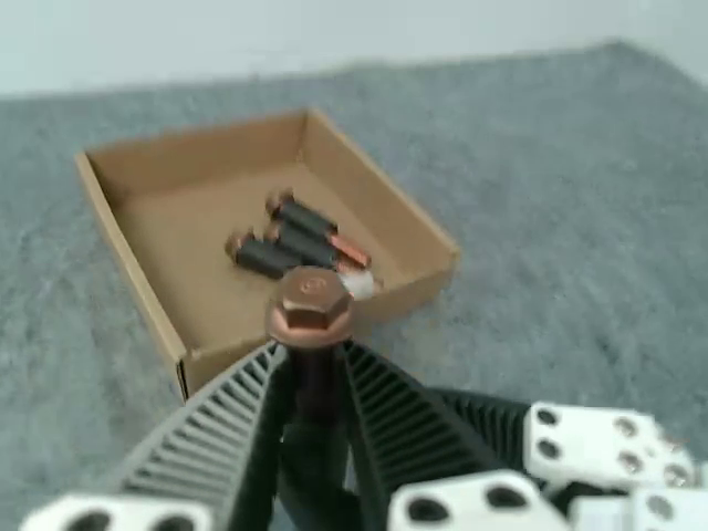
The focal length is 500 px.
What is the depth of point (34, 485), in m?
0.186
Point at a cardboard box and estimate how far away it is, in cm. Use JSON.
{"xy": [168, 196], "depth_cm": 31.5}
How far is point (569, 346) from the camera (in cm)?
28.0
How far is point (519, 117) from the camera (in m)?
0.445
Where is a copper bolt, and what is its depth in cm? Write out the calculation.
Location: (308, 318)
Edges: (269, 308), (352, 308)
Size in pixels = 352 - 269 = 83 px
Actual size ≈ 1.9 cm
Distance = focal length * actual size / size in pixels = 500 * 1.9 / 83 = 11.4 cm
